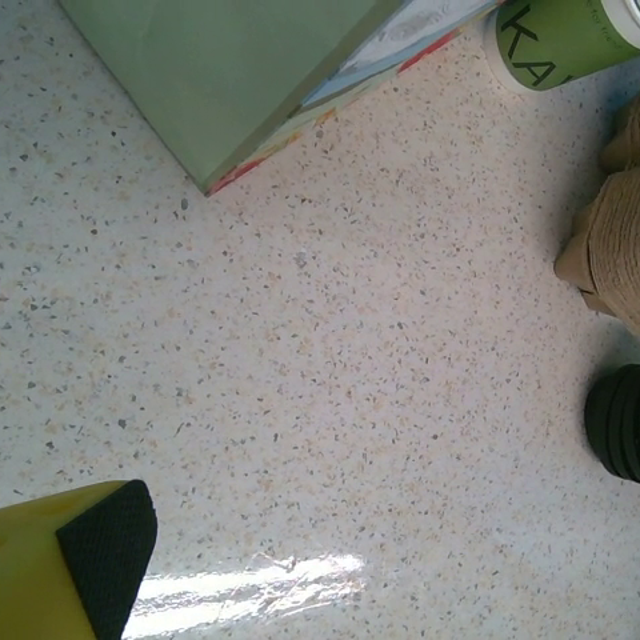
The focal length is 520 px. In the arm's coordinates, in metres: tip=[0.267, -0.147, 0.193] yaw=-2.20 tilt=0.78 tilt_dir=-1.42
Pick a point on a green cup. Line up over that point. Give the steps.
Green cup: at (556, 34)
Going straight down, the gripper lands at: (181, 405)
Gap right in the image ≈ 0.191 m
Gap up in the image ≈ 0.213 m
Image right, in the arm's axes = (cos(yaw), sin(yaw)) = (cos(-2.20), sin(-2.20)) = (-0.589, -0.808)
Image up, in the arm's axes = (-sin(yaw), cos(yaw)) = (0.808, -0.589)
Move = gap right × image right + gap up × image up = 0.191 × (-0.589, -0.808) + 0.213 × (0.808, -0.589) = (0.060, -0.280) m
New position = tip + move = (0.267, -0.147) + (0.060, -0.280) = (0.327, -0.427) m
Distance to move = √(0.060² + (-0.280)²) = 0.286 m
Lined up to begin with (within 0.02 m)? 0.286 ≥ 0.02, so no
